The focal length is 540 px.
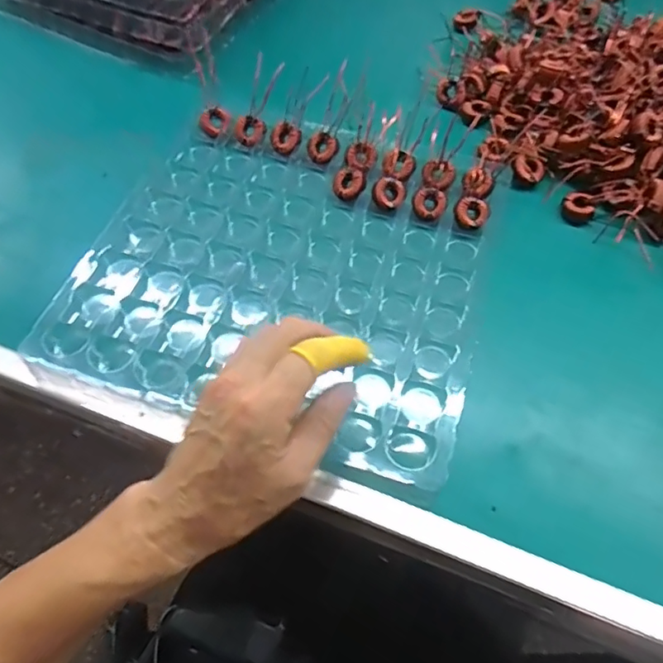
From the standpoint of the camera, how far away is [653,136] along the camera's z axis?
0.425 metres

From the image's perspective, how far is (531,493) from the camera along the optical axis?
0.332 metres

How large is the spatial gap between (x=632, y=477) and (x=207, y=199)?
1.229ft

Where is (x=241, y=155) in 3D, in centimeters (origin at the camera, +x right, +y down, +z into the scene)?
(-7.8, -15.4, 47.0)

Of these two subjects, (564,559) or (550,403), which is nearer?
(564,559)

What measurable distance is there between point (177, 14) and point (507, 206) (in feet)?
1.151

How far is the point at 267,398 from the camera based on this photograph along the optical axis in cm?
25.1

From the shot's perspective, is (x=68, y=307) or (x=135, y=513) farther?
(x=68, y=307)

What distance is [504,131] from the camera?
0.484 metres

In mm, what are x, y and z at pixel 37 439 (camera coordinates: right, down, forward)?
(-588, 216, 1075)

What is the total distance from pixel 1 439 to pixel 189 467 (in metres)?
1.005

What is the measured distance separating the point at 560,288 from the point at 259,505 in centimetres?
27.9

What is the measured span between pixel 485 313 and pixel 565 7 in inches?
15.00

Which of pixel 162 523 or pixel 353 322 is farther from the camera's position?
pixel 353 322

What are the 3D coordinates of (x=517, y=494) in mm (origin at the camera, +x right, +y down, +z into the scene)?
(115, 101, 333)

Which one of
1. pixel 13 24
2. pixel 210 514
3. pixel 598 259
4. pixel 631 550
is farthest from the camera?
pixel 13 24

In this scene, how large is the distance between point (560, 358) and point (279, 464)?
0.742ft

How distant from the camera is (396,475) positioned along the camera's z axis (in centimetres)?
31.5

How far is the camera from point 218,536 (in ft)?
0.858

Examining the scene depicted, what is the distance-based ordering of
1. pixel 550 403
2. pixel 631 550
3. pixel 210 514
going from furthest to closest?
pixel 550 403, pixel 631 550, pixel 210 514

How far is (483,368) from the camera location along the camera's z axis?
1.236ft

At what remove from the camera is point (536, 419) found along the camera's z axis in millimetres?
357

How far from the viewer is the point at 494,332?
390mm
